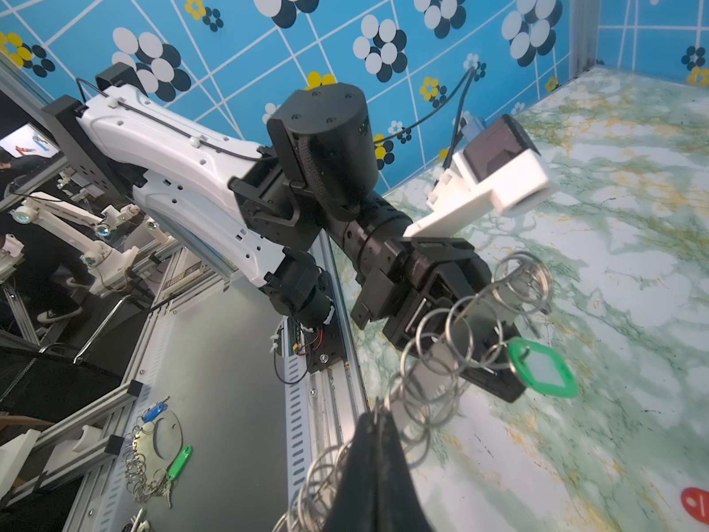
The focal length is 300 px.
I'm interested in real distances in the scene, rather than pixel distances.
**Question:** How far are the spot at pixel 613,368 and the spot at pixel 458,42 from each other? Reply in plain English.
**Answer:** In the real scene, the spot at pixel 613,368 and the spot at pixel 458,42 are separated by 64.0 cm, point to point.

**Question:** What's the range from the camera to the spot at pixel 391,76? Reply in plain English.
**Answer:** The range from the camera to the spot at pixel 391,76 is 63.5 cm.

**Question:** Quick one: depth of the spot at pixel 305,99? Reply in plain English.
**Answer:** In camera coordinates, the spot at pixel 305,99 has a depth of 20.7 cm.

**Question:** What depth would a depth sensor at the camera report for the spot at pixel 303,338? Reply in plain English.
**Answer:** From the lens, the spot at pixel 303,338 is about 55.1 cm away.

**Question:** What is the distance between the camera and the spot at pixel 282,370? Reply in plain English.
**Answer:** Seen from the camera, the spot at pixel 282,370 lies at a depth of 53.6 cm.

